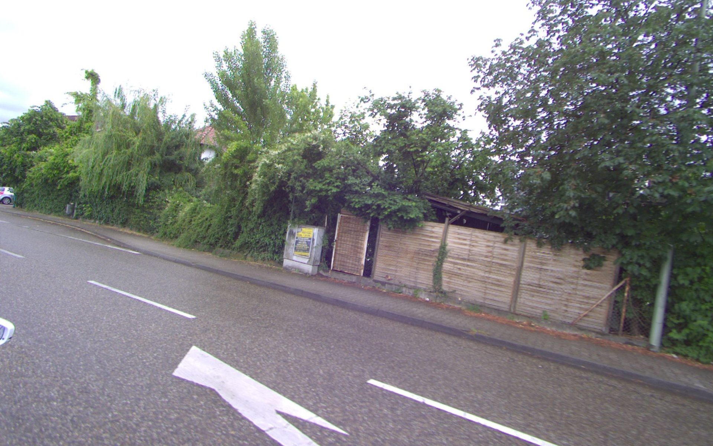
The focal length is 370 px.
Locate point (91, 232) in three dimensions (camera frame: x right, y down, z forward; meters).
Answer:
(-12.79, -0.01, 17.59)

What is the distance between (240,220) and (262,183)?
2.98 m

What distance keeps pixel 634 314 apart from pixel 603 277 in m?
0.88

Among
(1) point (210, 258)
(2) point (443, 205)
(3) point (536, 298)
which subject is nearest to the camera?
(3) point (536, 298)

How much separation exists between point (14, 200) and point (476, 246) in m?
33.7

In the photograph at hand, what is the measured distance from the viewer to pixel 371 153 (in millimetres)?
11542

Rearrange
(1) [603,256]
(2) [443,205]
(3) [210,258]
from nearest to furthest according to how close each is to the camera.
(1) [603,256] < (2) [443,205] < (3) [210,258]

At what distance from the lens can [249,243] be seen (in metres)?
12.6

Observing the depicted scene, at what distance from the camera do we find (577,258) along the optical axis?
26.7 feet

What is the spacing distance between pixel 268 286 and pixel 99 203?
59.3 feet

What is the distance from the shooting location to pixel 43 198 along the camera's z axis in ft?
81.1

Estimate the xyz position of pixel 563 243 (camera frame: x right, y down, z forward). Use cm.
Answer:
(449, 24, 803)

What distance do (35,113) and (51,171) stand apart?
9069mm

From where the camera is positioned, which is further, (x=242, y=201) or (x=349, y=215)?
(x=242, y=201)

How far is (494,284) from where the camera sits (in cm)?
892

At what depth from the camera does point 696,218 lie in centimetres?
644

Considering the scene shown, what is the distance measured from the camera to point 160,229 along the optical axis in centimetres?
1662

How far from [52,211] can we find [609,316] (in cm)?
3064

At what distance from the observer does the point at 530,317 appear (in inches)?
328

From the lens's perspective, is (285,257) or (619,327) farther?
(285,257)

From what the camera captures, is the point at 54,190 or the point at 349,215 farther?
the point at 54,190

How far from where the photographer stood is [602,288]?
25.7 feet

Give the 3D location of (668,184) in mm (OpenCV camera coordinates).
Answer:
(5336, -796, 6306)
